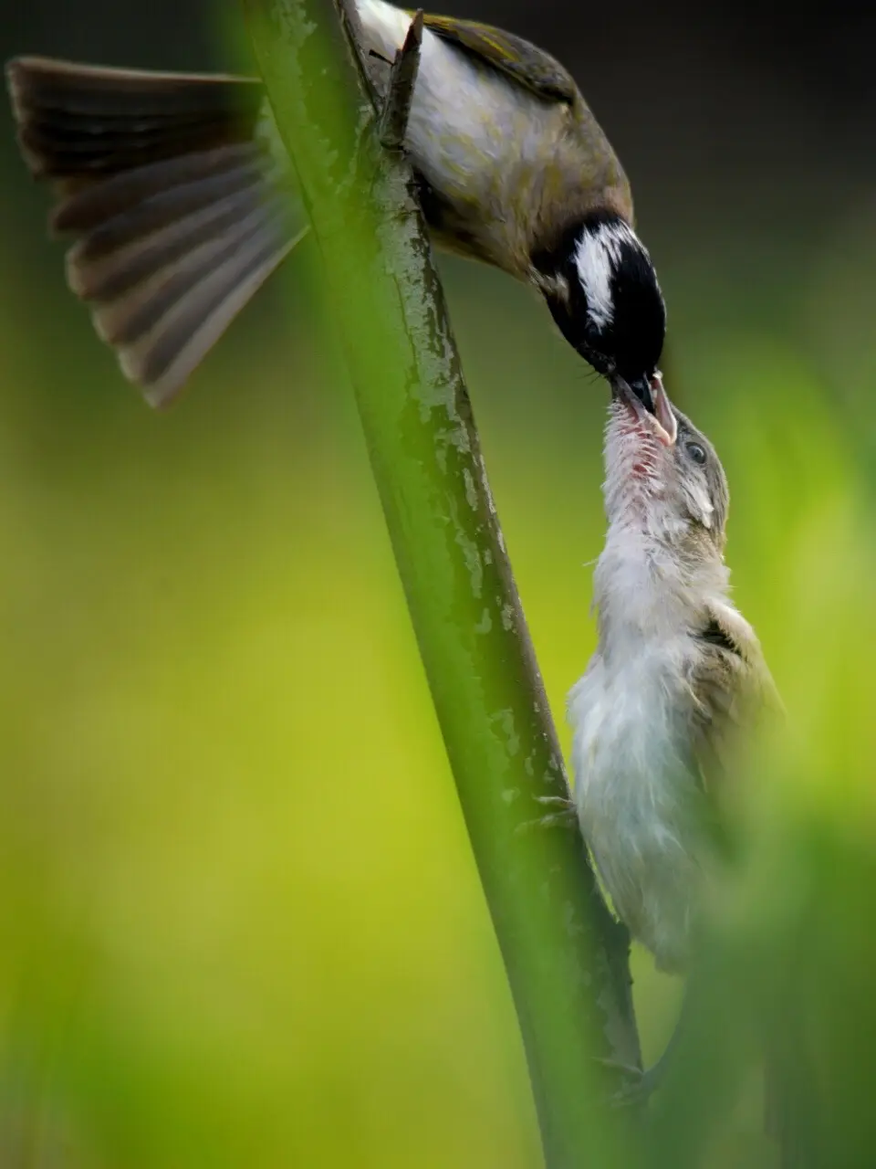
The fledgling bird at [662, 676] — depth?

About 16.7 in

